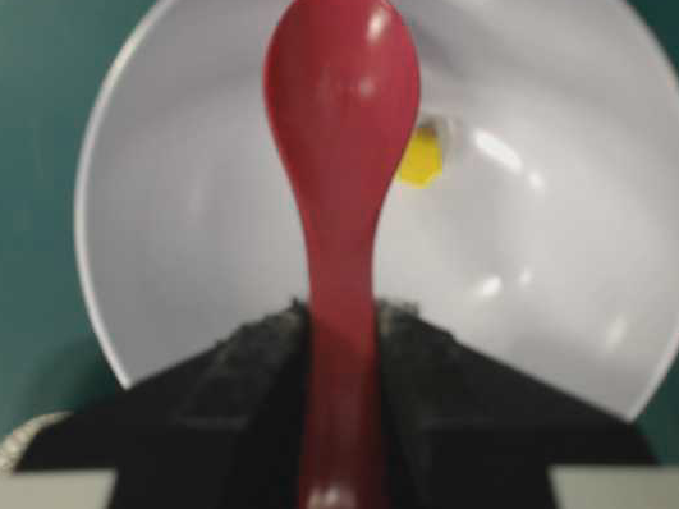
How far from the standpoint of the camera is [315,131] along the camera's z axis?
0.166 m

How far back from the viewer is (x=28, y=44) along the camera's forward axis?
26.1 cm

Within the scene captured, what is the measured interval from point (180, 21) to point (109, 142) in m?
0.033

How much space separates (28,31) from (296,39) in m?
0.128

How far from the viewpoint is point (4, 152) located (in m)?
0.267

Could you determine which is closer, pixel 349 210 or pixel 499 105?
pixel 349 210

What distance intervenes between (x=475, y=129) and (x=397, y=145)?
8.0 cm

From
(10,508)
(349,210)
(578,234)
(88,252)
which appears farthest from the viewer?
(578,234)

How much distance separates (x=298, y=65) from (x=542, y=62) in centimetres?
7.8

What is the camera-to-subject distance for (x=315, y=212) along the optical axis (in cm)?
16.2

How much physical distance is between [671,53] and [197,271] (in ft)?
0.512

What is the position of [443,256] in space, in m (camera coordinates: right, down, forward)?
(0.031, 0.001, 0.250)

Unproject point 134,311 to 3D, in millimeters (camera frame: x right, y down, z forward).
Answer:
(-52, 14, 211)

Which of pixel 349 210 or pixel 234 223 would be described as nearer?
pixel 349 210

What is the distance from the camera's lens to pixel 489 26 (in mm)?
213

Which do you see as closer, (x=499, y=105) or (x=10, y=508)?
(x=10, y=508)

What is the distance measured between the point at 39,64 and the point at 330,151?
139 millimetres

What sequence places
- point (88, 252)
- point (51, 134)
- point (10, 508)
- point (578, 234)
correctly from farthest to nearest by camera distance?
point (51, 134)
point (578, 234)
point (88, 252)
point (10, 508)

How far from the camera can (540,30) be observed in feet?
0.672

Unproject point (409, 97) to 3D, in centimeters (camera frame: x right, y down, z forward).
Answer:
(1.4, -3.2, 16.9)

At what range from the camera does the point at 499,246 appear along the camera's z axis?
246mm

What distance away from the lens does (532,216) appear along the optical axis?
241 millimetres

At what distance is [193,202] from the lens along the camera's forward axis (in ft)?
0.755
